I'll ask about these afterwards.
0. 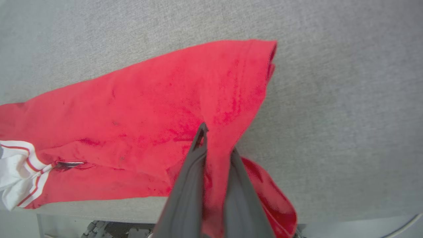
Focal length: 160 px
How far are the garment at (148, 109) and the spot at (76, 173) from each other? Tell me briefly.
Roughly 0.138 metres in a straight line.
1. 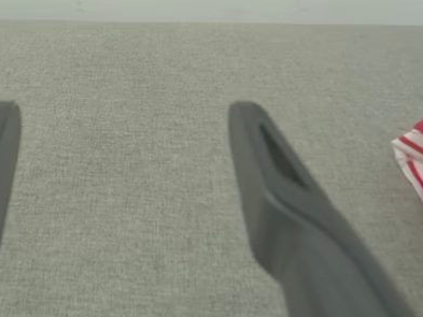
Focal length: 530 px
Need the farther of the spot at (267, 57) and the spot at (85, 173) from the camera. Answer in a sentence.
The spot at (267, 57) is further.
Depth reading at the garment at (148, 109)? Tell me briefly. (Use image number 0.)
About 0.160 metres.
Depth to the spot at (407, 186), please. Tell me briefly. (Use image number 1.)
Estimated at 0.335 metres.
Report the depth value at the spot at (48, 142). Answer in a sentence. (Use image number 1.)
Its depth is about 0.332 metres.
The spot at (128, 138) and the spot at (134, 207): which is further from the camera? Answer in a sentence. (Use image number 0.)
The spot at (134, 207) is further away.
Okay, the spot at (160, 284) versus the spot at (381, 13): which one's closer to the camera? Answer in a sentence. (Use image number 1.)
The nearer one is the spot at (160, 284).
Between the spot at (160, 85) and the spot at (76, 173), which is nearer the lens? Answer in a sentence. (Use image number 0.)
The spot at (160, 85) is nearer the lens.
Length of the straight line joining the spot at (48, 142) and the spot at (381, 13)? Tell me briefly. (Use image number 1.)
~0.503 metres
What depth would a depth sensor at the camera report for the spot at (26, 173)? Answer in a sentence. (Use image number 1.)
The depth is 0.309 metres.
